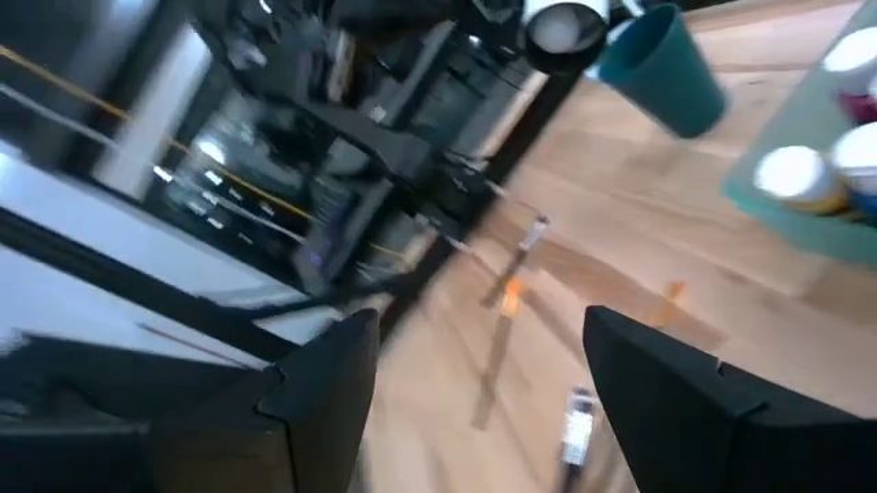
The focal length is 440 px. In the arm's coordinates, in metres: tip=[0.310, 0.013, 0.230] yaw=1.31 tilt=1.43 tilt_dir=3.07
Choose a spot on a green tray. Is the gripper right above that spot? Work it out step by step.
Green tray: pixel (809, 123)
Going straight down, the gripper lands: below the picture
Error right in the picture ≈ 0.119 m
Error up in the picture ≈ 0.201 m
Picture right, in the arm's axes = (cos(yaw), sin(yaw)) = (cos(1.31), sin(1.31)) = (0.258, 0.966)
Picture up, in the arm's axes = (-sin(yaw), cos(yaw)) = (-0.966, 0.258)
Move = error right × picture right + error up × picture up = 0.119 × (0.258, 0.966) + 0.201 × (-0.966, 0.258) = (-0.163, 0.167) m
Goal = tip + move = (0.310, 0.013) + (-0.163, 0.167) = (0.147, 0.180) m
Length of the move = √((-0.163)² + 0.167²) = 0.233 m
Lined up (within 0.02 m)? 0.233 ≥ 0.02, so no
